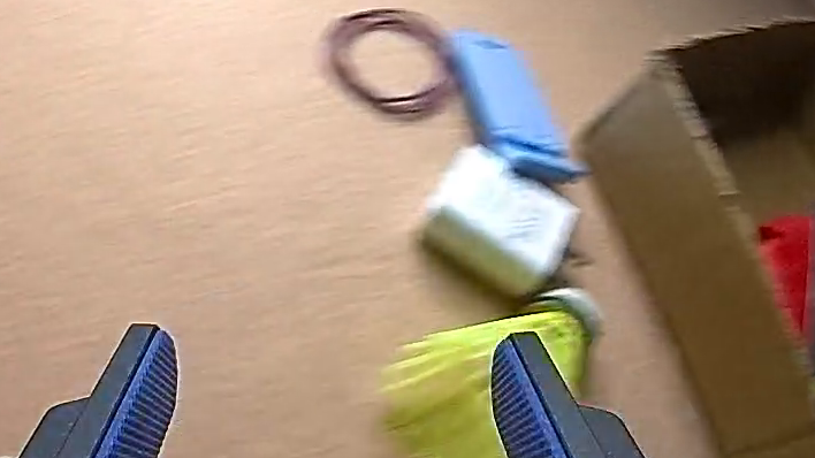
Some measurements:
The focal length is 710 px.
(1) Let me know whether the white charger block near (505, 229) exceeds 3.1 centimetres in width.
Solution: yes
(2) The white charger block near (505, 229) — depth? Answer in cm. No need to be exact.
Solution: 24 centimetres
